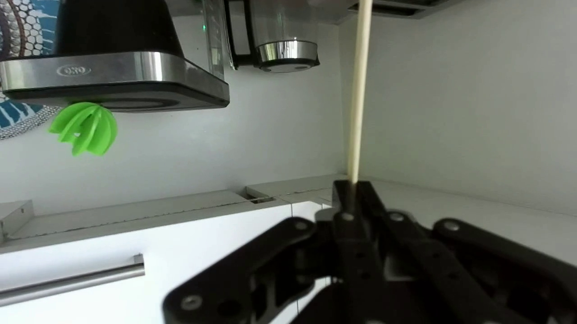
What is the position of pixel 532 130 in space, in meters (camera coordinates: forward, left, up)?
(0.527, -0.384, 0.053)

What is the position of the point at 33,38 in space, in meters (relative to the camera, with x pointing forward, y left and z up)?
(0.612, 0.477, 0.232)

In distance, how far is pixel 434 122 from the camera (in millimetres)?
687

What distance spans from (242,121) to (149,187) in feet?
0.869

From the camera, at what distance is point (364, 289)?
0.079 m

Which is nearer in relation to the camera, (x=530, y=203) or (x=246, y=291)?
(x=246, y=291)

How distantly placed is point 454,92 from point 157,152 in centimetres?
63.7

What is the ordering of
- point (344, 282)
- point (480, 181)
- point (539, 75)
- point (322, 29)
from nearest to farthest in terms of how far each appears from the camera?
point (344, 282) → point (539, 75) → point (480, 181) → point (322, 29)

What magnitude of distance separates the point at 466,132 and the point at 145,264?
58.4 cm

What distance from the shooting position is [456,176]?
64.9cm

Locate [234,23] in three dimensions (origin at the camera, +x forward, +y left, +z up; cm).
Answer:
(74.7, 12.9, 31.7)

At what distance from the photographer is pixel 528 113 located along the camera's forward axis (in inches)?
20.92

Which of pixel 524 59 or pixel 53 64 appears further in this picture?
pixel 524 59

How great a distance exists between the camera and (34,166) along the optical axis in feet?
2.137

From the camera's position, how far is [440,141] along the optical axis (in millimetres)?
678

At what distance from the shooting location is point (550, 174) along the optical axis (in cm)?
50.7

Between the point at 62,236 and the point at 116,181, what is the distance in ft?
1.149

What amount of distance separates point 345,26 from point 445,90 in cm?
36.0

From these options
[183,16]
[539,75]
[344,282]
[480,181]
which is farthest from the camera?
[183,16]

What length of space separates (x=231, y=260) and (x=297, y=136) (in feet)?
2.634

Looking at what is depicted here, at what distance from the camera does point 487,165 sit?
594 millimetres

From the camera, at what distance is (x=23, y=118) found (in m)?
0.634

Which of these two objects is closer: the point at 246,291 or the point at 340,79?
the point at 246,291
